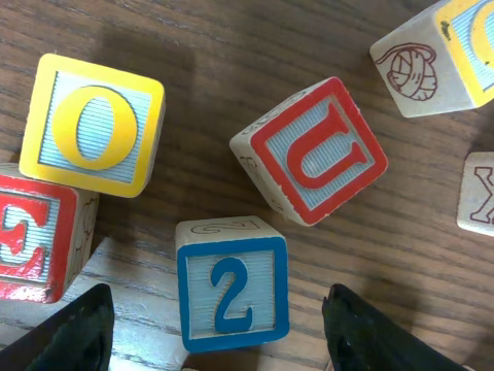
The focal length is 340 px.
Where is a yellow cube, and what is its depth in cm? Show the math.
Pixel: (96, 111)
Edge pixels: (29, 113), (158, 140)
Size in the image = sqrt((158 - 29)^2 + (140 - 113)^2) = 132 px
Actual size ≈ 3.0 cm
Depth = focal length * actual size / size in the image = 340 * 3.0 / 132 = 7.7 cm
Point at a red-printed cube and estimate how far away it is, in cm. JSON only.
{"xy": [309, 153], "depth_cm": 8.7}
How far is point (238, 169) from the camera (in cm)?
11.6
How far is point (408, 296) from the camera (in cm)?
12.9
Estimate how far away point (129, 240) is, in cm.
11.3
